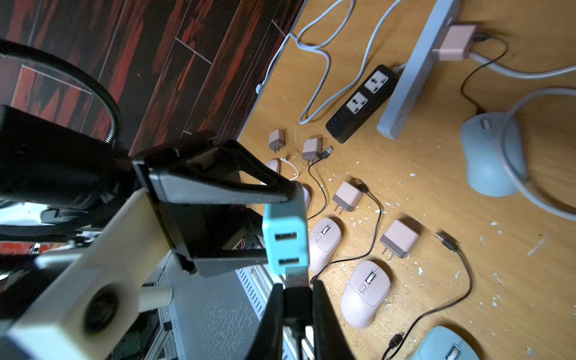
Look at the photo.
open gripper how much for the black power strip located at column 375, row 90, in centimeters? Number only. 5.6
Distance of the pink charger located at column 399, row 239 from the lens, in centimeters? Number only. 31.5
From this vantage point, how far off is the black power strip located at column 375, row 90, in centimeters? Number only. 39.6
